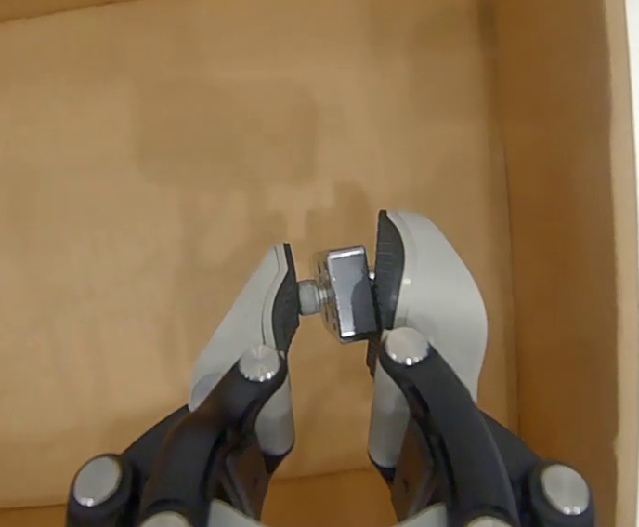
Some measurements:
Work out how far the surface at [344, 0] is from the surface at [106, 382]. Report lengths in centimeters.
Roughly 17.8 cm.
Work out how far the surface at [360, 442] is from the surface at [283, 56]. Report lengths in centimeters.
Roughly 16.0 cm.
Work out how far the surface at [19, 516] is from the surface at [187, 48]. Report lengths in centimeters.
Roughly 20.7 cm.
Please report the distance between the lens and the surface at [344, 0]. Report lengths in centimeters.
Roughly 15.9 cm.
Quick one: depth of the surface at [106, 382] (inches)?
Roughly 7.2 in.
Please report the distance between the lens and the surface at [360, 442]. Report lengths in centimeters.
Roughly 19.3 cm.
